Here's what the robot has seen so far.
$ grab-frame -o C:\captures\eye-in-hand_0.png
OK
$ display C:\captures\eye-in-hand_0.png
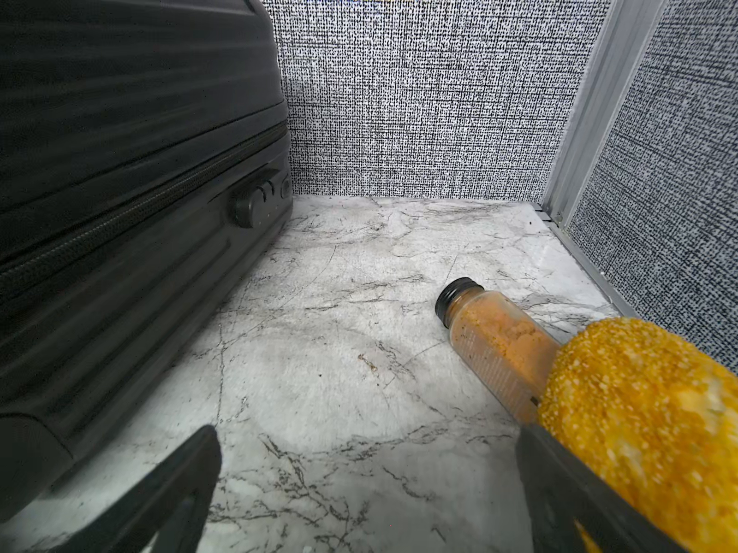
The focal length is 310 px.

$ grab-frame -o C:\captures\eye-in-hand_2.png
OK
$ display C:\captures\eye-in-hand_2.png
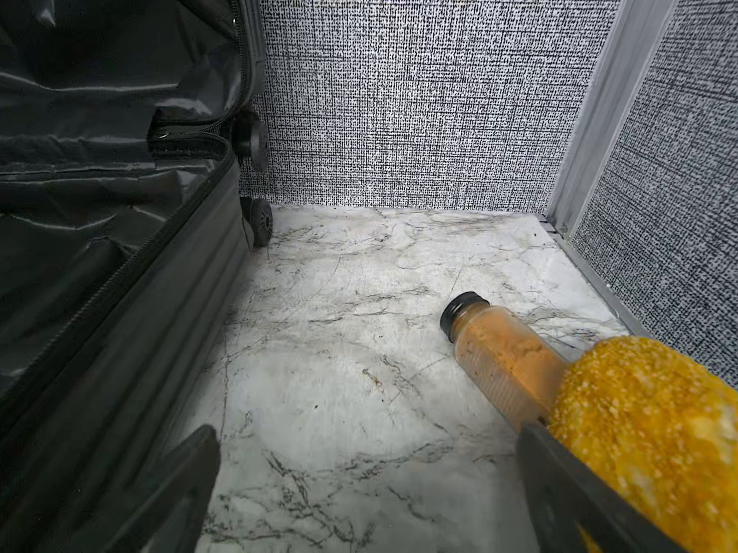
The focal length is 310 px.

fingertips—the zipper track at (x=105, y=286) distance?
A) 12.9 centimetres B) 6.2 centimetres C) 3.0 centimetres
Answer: A
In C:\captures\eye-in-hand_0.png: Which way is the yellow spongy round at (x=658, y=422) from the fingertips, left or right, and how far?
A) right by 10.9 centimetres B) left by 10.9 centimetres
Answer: A
